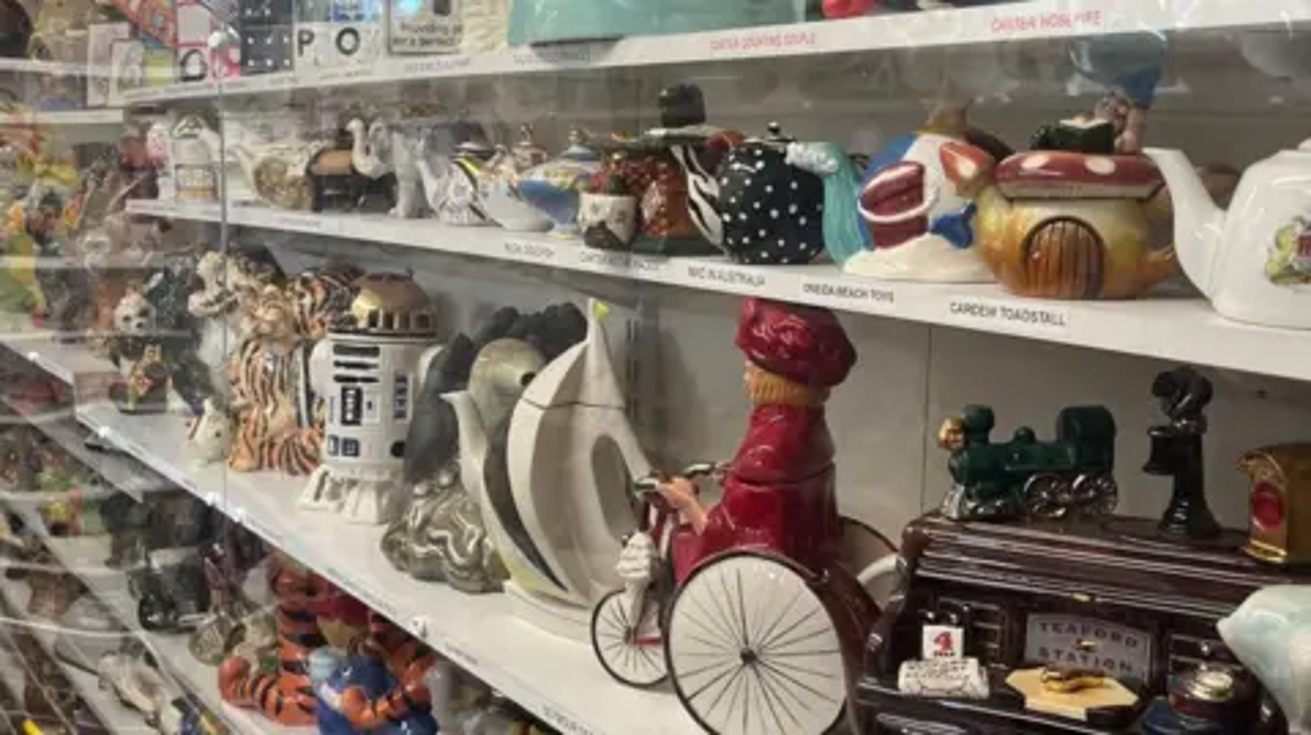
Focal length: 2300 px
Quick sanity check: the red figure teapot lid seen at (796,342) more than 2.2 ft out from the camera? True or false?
True

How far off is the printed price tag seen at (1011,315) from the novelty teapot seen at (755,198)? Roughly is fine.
Approx. 1 ft

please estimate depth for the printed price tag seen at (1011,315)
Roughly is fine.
Approx. 4 ft

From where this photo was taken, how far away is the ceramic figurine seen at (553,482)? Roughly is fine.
Approx. 6 ft

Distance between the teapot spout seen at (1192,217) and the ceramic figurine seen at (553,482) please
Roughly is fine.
Approx. 2 ft

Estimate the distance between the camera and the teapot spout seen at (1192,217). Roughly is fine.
Approx. 4 ft

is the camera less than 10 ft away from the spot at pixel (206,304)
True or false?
True

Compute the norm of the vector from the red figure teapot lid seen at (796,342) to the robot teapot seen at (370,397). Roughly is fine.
Approx. 2 ft

